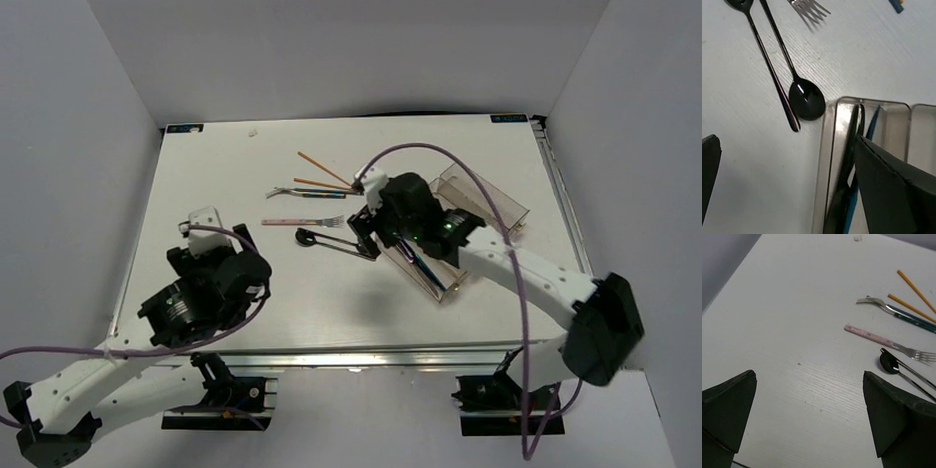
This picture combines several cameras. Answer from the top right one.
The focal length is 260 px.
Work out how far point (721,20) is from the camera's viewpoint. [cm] Roughly 29.9 centimeters.
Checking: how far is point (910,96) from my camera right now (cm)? Roughly 33.9 centimeters.
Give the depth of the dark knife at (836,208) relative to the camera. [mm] Roughly 321 millimeters.
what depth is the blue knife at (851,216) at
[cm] Roughly 32.3 centimeters.
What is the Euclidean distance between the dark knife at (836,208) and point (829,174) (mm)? Roughly 43 millimeters.
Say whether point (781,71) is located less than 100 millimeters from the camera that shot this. No.
